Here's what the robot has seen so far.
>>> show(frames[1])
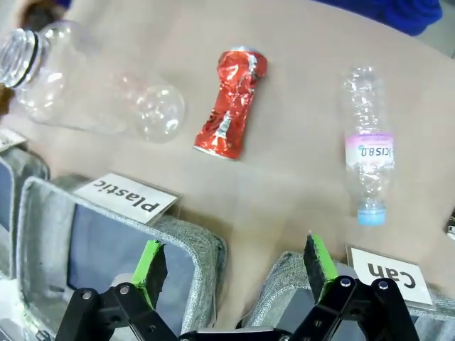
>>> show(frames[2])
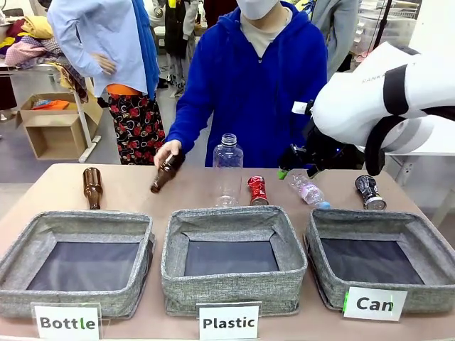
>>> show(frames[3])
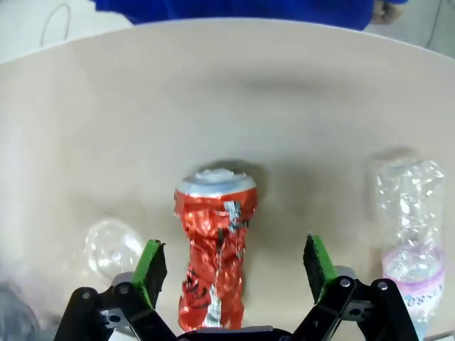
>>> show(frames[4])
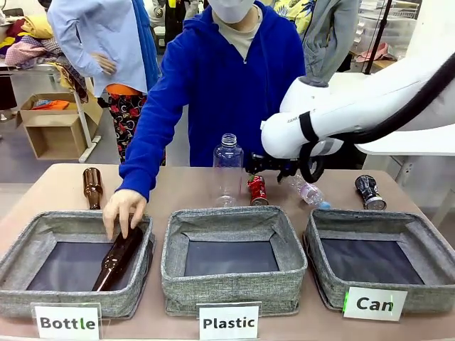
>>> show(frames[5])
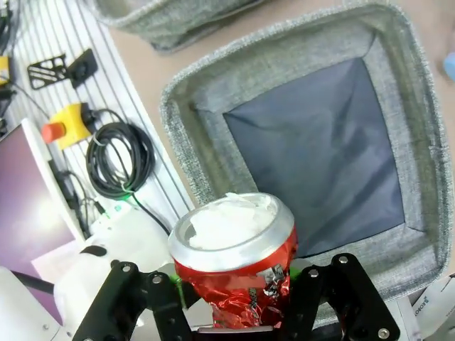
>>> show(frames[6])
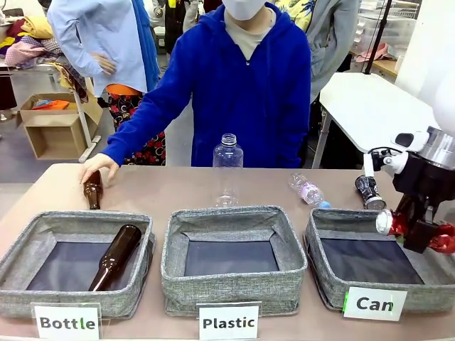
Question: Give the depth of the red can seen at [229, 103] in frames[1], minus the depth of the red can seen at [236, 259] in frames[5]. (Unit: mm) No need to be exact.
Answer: 178 millimeters.

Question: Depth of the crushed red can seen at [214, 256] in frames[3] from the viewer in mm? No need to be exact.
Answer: 164 millimeters.

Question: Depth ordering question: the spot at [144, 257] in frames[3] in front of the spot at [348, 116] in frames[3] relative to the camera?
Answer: Yep.

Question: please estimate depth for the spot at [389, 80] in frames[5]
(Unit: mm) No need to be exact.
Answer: 211 millimeters.

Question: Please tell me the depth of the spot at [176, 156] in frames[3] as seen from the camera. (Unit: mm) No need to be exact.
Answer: 202 millimeters.

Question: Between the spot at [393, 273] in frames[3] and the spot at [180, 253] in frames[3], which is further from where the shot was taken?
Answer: The spot at [180, 253] in frames[3].

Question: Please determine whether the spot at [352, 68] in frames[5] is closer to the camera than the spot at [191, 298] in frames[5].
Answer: Nope.

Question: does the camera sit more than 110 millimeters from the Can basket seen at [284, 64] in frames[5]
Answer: Yep.

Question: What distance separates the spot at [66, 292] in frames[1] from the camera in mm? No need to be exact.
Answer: 356 millimeters.

